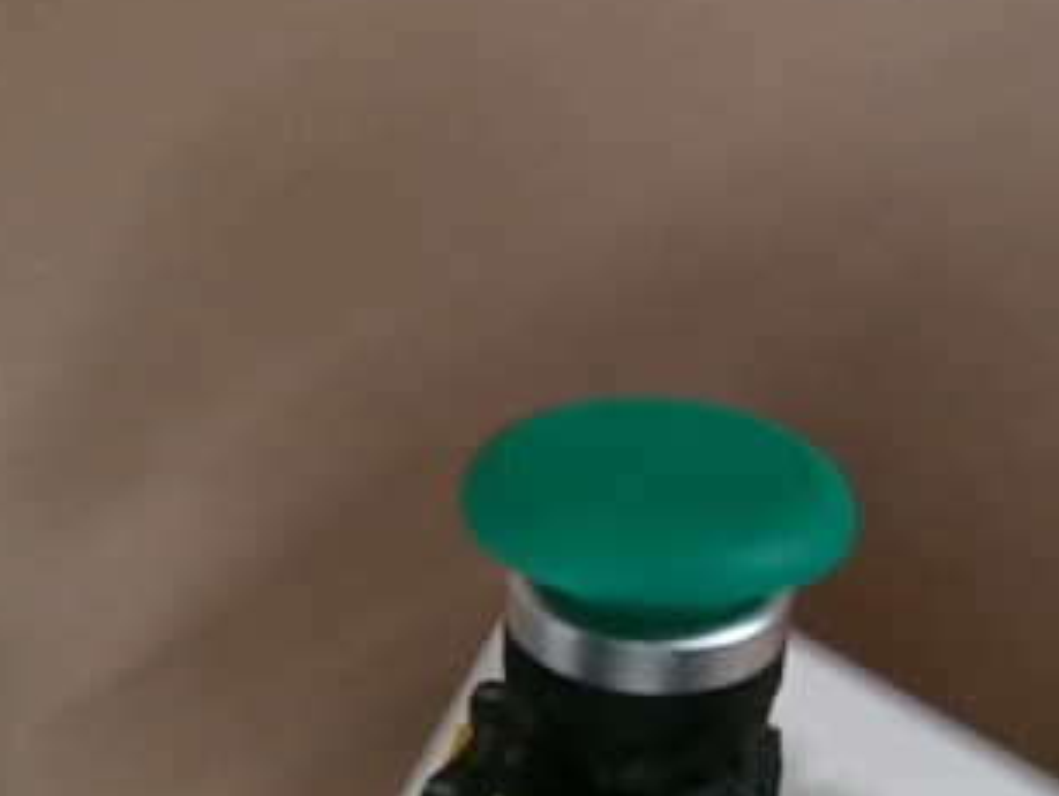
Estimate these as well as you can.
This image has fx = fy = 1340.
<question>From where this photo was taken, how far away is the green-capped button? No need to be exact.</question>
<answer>130 millimetres</answer>
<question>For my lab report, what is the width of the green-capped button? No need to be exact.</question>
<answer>38 millimetres</answer>
